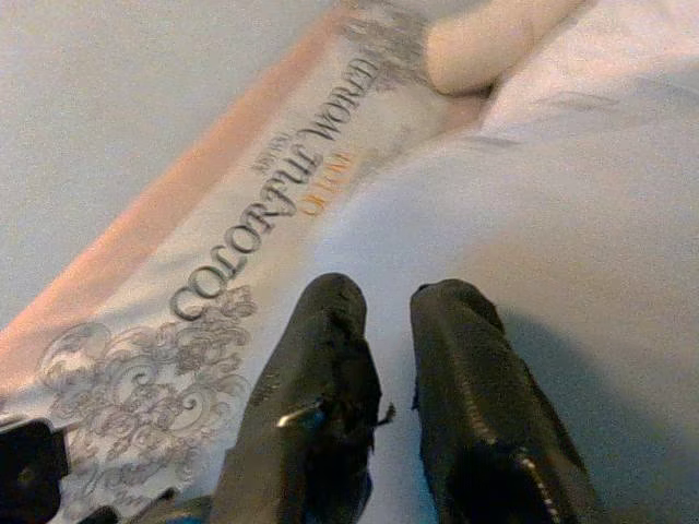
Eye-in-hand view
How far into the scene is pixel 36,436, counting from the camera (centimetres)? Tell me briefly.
19.5 centimetres or so.

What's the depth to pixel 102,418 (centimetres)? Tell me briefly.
Roughly 60.6 centimetres from the viewpoint.

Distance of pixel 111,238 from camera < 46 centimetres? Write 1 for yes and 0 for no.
0

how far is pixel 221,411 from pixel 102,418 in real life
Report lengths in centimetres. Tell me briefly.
Best guess: 16.0 centimetres.

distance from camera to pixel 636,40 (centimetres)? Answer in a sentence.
Pixel 636,40 sits about 58.1 centimetres away.

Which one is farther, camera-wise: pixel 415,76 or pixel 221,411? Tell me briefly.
Pixel 415,76, I'd say.

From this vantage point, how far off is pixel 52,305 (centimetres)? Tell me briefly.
66.2 centimetres or so.

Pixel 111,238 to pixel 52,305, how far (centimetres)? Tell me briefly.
Roughly 13.2 centimetres.

